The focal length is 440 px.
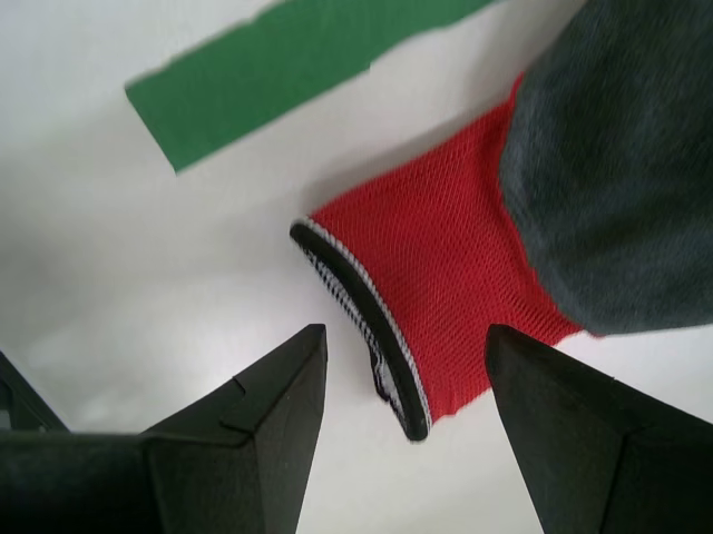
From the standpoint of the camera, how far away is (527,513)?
0.19 meters

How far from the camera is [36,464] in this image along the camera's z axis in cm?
3.4

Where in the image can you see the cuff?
(429, 279)

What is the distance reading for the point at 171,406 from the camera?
0.15 metres

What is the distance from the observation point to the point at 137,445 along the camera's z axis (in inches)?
1.31

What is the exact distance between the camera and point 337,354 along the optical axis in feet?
0.51

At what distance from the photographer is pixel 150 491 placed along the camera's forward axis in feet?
0.11
